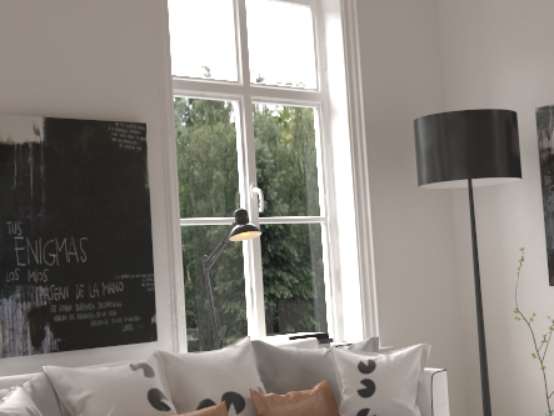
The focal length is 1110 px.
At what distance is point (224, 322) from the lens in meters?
5.18

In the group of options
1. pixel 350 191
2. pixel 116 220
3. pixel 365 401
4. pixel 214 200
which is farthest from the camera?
pixel 350 191

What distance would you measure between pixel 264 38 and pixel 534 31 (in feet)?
4.52

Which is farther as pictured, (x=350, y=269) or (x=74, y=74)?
(x=350, y=269)

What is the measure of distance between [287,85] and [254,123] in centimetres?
29

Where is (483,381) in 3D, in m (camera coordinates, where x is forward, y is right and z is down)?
(5.18, 0.97, 0.82)

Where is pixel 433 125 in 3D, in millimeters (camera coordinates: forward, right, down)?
(5106, 726, -384)

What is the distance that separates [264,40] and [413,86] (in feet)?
2.91

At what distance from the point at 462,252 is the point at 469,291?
213 mm

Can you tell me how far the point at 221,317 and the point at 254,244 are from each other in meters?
0.39

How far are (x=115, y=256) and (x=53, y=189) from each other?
38cm

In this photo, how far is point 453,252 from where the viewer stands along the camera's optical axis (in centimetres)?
595

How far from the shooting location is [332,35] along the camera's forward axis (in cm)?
566

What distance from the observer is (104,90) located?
4.63 metres

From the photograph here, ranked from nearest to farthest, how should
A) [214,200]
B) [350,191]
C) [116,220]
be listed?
1. [116,220]
2. [214,200]
3. [350,191]

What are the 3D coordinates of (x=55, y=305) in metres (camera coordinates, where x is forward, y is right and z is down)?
(4.36, -0.84, 0.37)

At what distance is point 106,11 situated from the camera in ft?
15.3

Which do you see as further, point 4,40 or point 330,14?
point 330,14

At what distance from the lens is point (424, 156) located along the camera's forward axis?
5163mm

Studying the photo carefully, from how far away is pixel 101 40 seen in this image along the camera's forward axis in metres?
4.64

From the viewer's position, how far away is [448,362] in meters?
5.85

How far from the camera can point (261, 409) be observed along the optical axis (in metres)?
4.14

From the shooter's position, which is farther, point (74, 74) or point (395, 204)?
point (395, 204)
